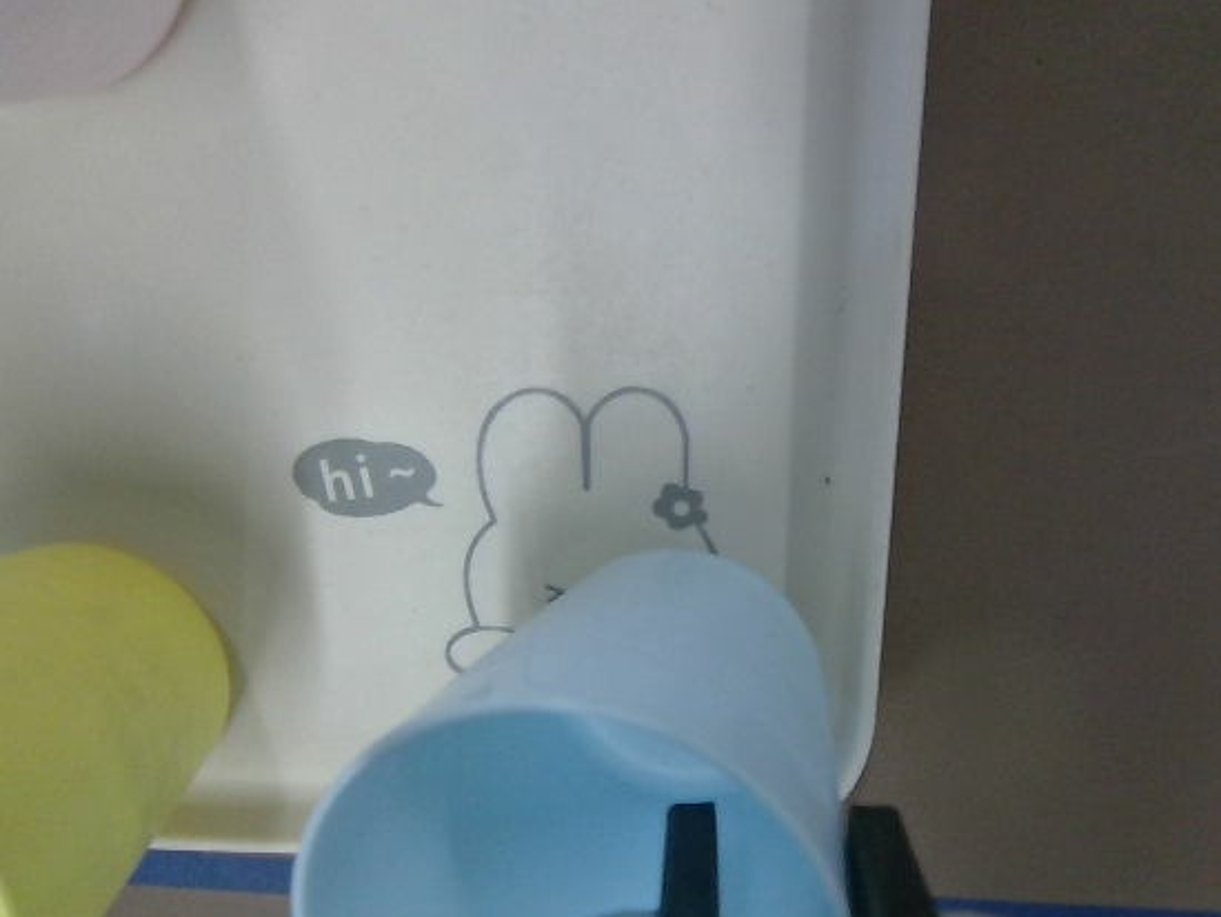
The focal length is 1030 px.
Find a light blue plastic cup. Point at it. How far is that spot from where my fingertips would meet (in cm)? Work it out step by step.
Where the fingertips would meet: pixel (795, 868), depth ≈ 16.0 cm
Light blue plastic cup: pixel (500, 822), depth ≈ 19.5 cm
Forward = object depth - fingertip depth = 19.5 - 16.0 = 3.5 cm
Right of the fingertips ≈ -5.3 cm
Down from the fingertips ≈ 0.4 cm
Total distance = sqrt(forward^2 + right^2 + down^2) = sqrt(3.5^2 + (-5.3)^2 + 0.4^2) = 6.4 cm
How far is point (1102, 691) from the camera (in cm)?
21.9
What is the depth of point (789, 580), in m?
0.211
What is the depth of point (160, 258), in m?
0.194
